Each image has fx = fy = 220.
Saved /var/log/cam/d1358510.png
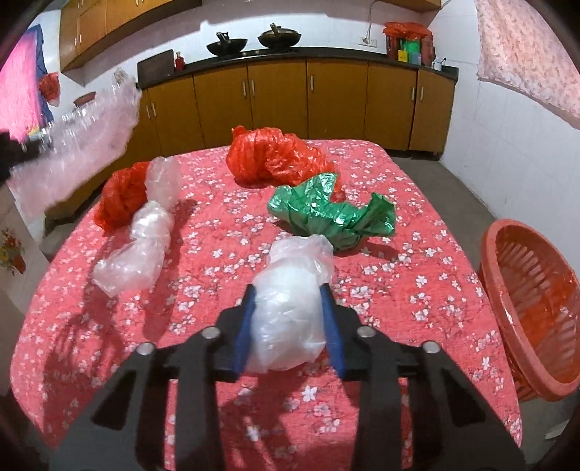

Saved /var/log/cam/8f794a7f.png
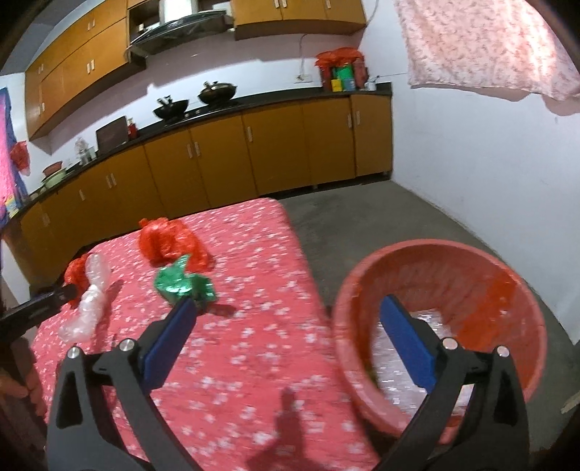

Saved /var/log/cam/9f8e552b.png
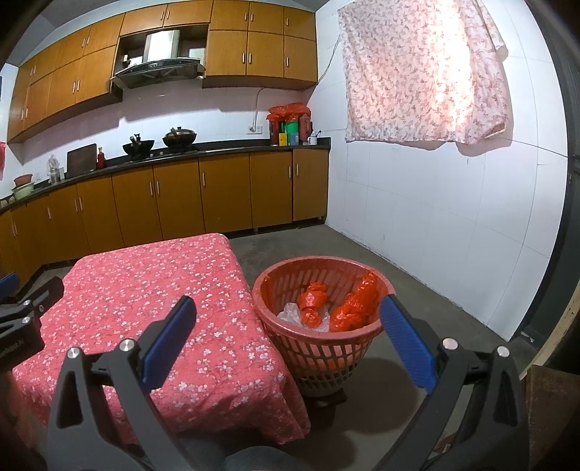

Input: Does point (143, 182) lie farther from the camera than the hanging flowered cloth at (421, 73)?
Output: Yes
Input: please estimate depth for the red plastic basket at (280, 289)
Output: Approx. 50.0 cm
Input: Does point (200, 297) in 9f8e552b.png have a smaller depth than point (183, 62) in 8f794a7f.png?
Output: Yes
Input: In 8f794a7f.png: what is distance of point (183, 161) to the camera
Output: Approx. 140.2 cm
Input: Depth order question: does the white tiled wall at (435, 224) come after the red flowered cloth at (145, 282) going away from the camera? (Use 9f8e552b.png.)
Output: Yes
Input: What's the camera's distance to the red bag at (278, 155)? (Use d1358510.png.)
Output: Approx. 25.4 cm
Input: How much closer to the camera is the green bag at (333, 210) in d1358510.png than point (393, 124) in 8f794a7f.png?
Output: 132.3 cm
